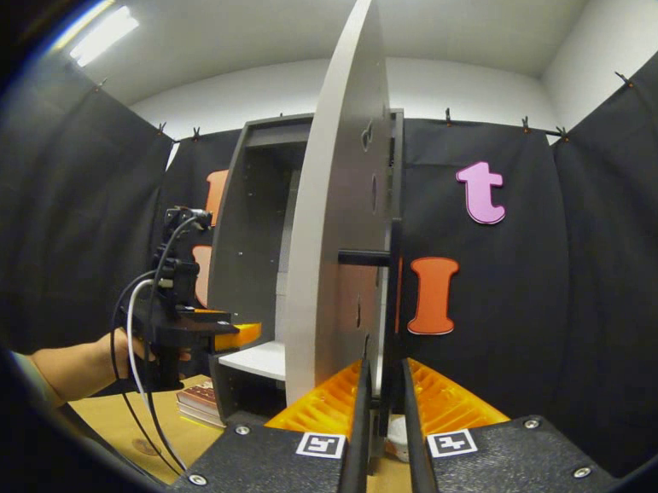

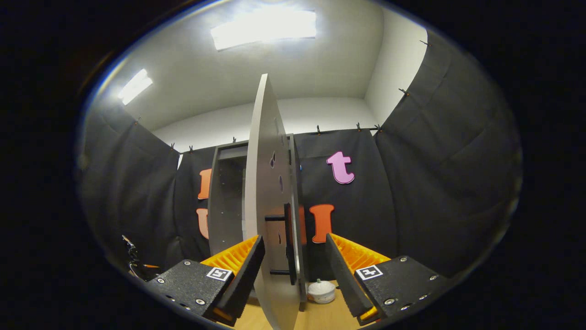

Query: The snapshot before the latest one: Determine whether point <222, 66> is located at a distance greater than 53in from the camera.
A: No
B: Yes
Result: B
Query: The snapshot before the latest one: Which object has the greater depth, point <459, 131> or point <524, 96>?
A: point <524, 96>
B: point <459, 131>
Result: A
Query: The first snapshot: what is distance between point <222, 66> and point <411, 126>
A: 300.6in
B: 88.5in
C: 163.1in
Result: B
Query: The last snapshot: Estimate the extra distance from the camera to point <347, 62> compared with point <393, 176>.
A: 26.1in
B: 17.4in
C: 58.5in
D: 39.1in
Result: B
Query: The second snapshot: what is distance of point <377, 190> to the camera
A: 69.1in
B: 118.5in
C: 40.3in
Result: C
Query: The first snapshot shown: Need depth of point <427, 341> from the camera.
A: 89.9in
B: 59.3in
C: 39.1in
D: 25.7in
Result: C
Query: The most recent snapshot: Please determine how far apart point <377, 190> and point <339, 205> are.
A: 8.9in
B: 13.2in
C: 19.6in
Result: B
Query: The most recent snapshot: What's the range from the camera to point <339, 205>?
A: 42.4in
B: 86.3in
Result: A
